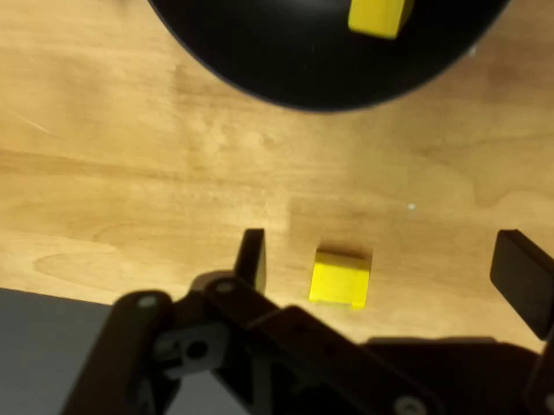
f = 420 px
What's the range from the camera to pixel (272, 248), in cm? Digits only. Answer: 33.7
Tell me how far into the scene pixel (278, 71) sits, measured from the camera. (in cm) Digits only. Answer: 21.8
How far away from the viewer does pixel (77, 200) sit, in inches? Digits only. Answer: 13.7
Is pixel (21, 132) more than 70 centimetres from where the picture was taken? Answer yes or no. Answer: no
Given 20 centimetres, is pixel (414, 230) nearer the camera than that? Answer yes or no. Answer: no
